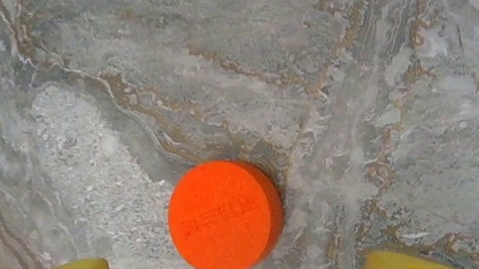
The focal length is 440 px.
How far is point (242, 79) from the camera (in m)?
0.219
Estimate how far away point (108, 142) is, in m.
0.246
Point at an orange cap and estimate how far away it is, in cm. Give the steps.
Position in the image: (224, 210)
Endpoints: (169, 218), (282, 218)
Apparent span = 282 - 169 = 113 px
Real span ≈ 5.2 cm
Distance = focal length × real span / apparent span = 440 × 5.2 / 113 = 20.2 cm
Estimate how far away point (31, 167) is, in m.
0.266
